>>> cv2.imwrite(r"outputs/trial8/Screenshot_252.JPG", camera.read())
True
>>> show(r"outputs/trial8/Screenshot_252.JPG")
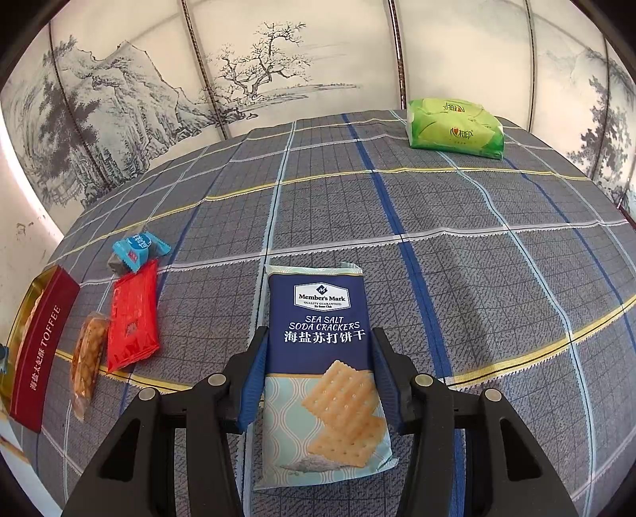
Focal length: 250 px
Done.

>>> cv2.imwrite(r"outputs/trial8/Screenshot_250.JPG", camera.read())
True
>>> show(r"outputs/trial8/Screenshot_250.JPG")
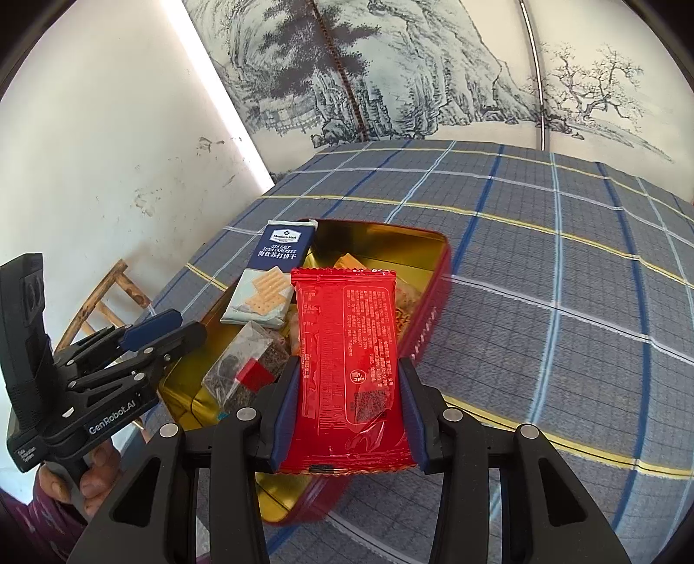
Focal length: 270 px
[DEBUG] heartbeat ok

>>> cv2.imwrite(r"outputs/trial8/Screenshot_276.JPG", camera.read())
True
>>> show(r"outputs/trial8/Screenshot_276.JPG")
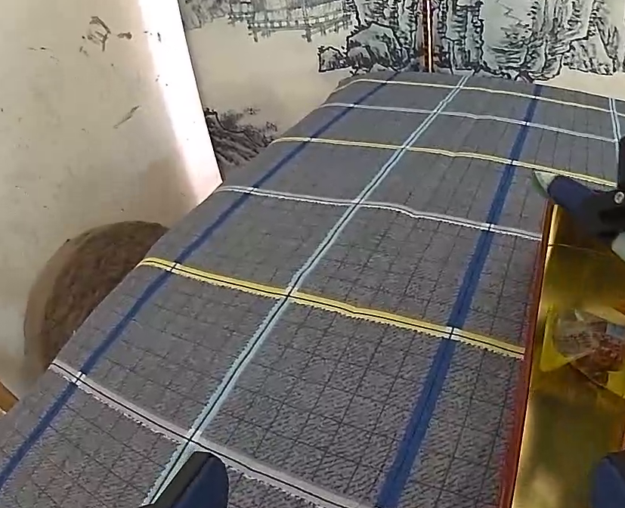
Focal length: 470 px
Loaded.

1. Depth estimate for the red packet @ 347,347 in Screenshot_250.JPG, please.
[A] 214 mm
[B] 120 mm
B
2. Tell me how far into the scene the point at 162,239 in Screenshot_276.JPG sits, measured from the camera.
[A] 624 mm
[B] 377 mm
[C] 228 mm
B
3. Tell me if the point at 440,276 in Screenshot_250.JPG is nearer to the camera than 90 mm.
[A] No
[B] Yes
A
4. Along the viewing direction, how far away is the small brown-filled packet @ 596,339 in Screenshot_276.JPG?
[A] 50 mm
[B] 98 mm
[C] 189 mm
C
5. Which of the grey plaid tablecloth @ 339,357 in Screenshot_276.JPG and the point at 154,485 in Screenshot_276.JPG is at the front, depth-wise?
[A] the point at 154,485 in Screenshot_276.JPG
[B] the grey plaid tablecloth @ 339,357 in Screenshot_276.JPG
A
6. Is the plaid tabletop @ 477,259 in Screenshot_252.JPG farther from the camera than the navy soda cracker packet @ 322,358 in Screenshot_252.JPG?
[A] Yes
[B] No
A
